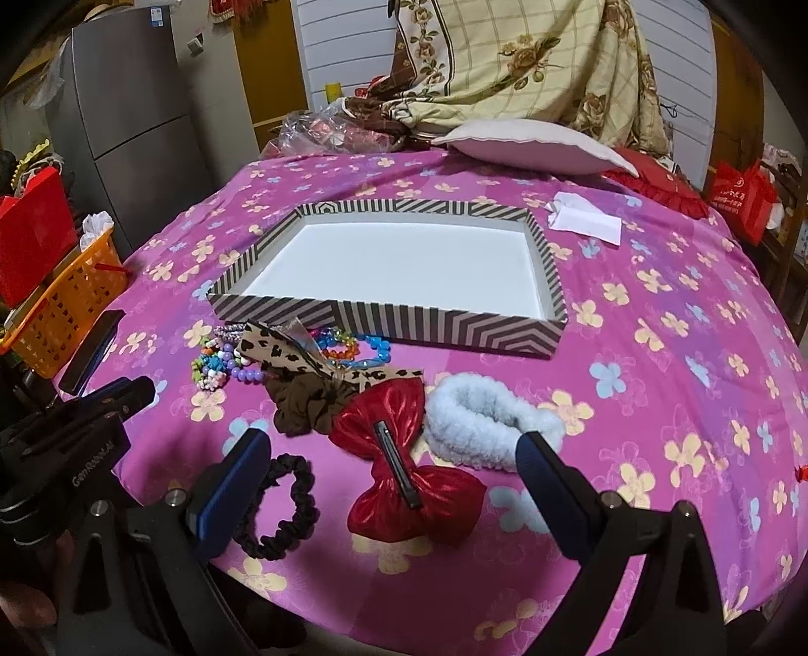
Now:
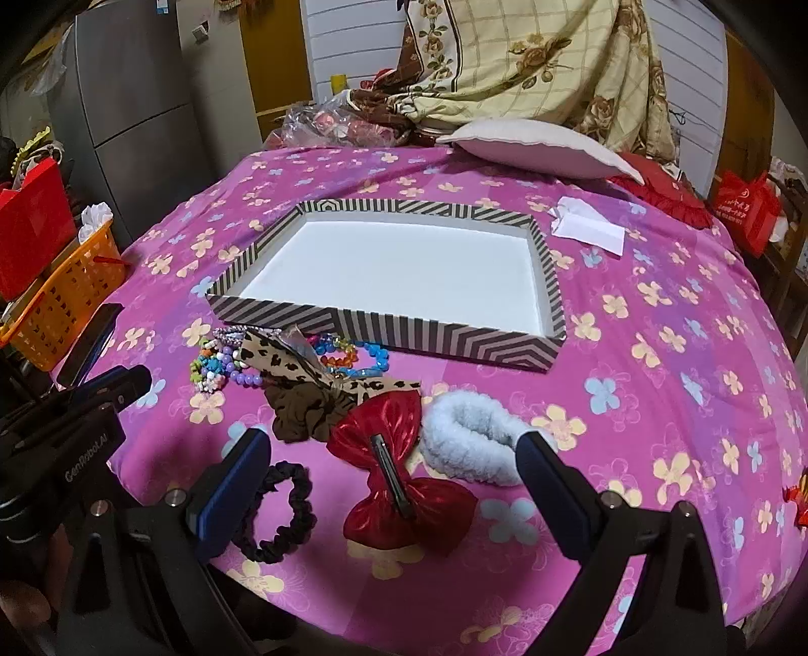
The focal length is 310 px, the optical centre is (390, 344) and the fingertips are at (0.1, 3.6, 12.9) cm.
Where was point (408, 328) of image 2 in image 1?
[409, 317]
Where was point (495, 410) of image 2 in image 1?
[500, 392]
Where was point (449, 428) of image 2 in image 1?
[453, 410]
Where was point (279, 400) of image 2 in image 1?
[280, 393]
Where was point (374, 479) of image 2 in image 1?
[378, 468]
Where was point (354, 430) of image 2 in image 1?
[356, 419]
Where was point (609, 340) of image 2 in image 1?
[611, 326]
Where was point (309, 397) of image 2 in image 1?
[310, 387]
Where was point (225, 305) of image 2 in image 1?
[226, 304]
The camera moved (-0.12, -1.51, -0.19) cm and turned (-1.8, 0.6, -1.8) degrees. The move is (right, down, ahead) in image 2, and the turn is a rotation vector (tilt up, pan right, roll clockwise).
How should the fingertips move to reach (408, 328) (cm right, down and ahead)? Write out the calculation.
In image 1: (409, 317)
Lens distortion: small
Corrected for the turn = (409, 317) rotated by (1.8, -0.6, 1.8) degrees = (407, 308)
Shift in y = 308 - 328 = -20 px
Pixels from centre = 308 - 344 = -36 px
Depth = (focal length · move down - pixels from centre · move ahead) / shift = (310 · (-1.51) - (-36) · (-0.19)) / (-20) = (-468.1 - 6.84) / (-20) = -474.94 / (-20) = 23.7 cm
Right of the camera = (x - centre x) · depth / focal length = (408 - 390) · 23.7 / 310 = 1.4 cm
Down from the camera = (y - centre y) · depth / focal length = (328 - 344) · 23.7 / 310 = -1.2 cm
From the fingertips = (right, down, depth) - fingertips = (1.4, -1.2, 23.7) - (0.1, 3.6, 12.9) = (1.3, -4.8, 10.8) cm
Would closing now pinch that exact spot? no
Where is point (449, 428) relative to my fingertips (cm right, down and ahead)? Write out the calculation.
In image 1: (453, 410)
Lens distortion: small
Corrected for the turn = (453, 410) rotated by (1.8, -0.6, 1.8) degrees = (447, 402)
Shift in y = 402 - 428 = -26 px
Pixels from centre = 402 - 344 = 58 px
Depth = (focal length · move down - pixels from centre · move ahead) / shift = (310 · (-1.51) - 58 · (-0.19)) / (-26) = (-468.1 - (-11.02)) / (-26) = -457.08 / (-26) = 17.6 cm
Right of the camera ≈ 3.5 cm
Down from the camera ≈ 4.9 cm
From the fingertips = (right, down, depth) - fingertips = (3.5, 4.9, 17.6) - (0.1, 3.6, 12.9) = (3.4, 1.3, 4.7) cm
Would closing now pinch that exact spot? no
